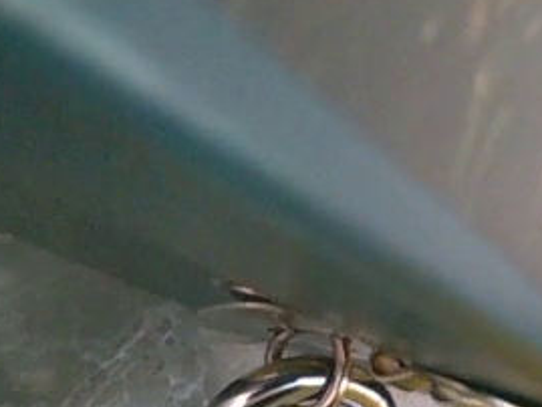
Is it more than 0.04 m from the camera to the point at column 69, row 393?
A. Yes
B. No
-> A.
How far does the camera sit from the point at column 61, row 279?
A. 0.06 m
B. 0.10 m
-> B.
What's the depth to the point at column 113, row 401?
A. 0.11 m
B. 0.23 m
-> A.
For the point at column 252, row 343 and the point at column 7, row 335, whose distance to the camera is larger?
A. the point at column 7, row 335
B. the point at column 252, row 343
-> B.
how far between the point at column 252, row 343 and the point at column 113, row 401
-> 0.03 m.
